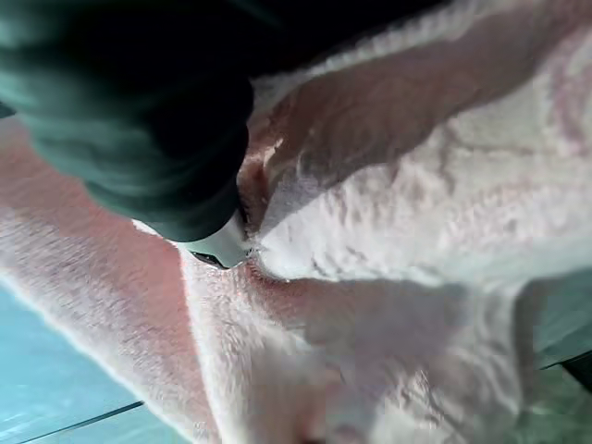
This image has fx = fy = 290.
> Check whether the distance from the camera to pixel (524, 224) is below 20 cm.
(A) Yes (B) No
(A) Yes
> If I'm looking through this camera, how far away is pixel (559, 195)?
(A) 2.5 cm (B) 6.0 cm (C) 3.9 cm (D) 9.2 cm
(D) 9.2 cm
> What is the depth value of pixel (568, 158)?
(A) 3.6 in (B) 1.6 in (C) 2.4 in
(A) 3.6 in
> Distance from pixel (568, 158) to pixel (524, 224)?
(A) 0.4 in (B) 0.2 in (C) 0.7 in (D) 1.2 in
(D) 1.2 in
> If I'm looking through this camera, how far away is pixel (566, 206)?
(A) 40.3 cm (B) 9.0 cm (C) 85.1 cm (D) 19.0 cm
(B) 9.0 cm
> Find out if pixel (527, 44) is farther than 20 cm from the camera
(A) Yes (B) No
(B) No
